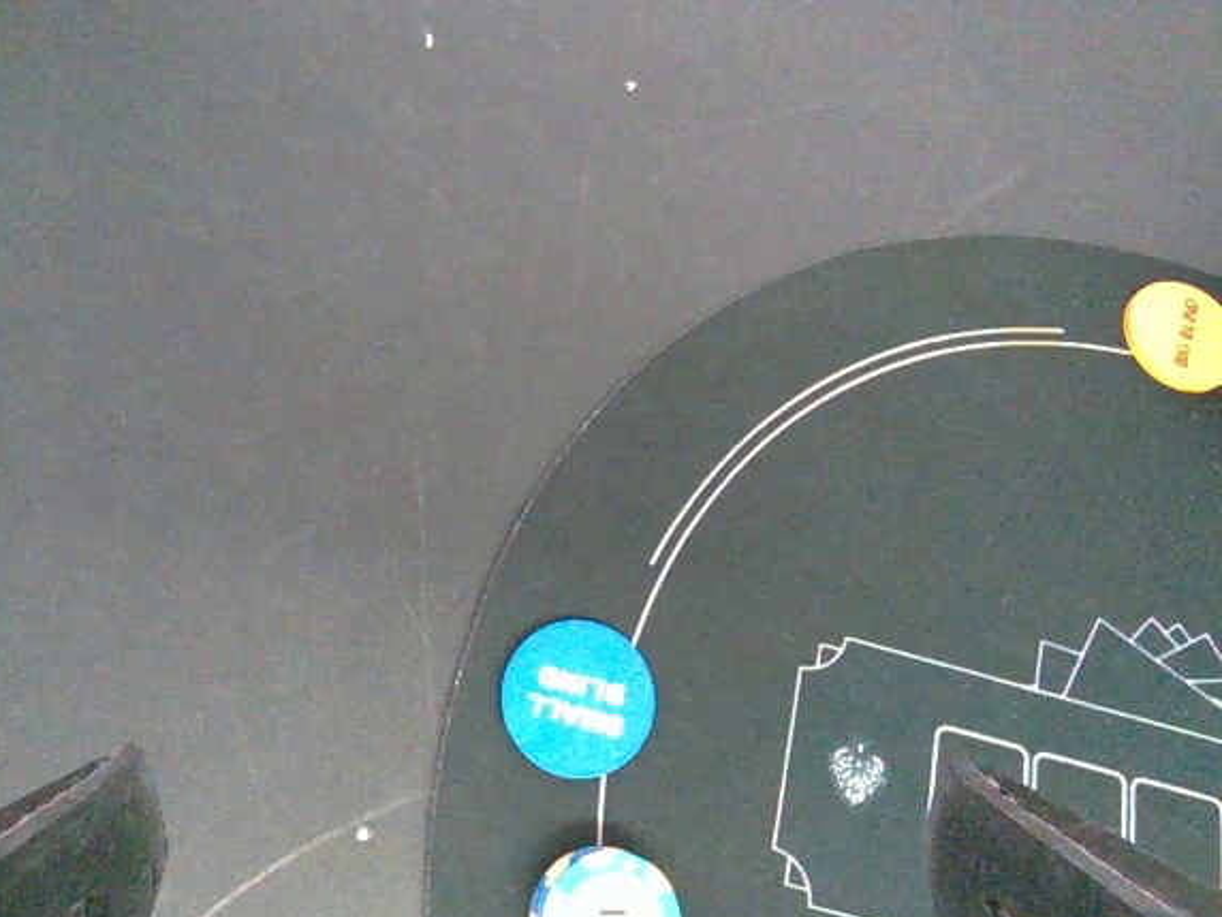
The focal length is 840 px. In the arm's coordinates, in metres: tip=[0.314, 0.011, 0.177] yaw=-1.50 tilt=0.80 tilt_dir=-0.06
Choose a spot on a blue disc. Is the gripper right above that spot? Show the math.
Blue disc: at (577, 695)
Going straight down, the gripper lands at: (475, 817)
Offset right in the picture ≈ 0.031 m
Offset up in the picture ≈ 0.036 m
Picture right, in the arm's axes = (cos(yaw), sin(yaw)) = (cos(-1.50), sin(-1.50)) = (0.071, -0.997)
Picture up, in the arm's axes = (-sin(yaw), cos(yaw)) = (0.997, 0.071)
Move = offset right * picture right + offset up * picture up = 0.031 * (0.071, -0.997) + 0.036 * (0.997, 0.071) = (0.038, -0.028) m
Goal = tip + move = (0.314, 0.011) + (0.038, -0.028) = (0.352, -0.017) m
Distance to move = sqrt(0.038^2 + (-0.028)^2) = 0.047 m
Lined up (within 0.02 m)? 0.047 >= 0.02, so no
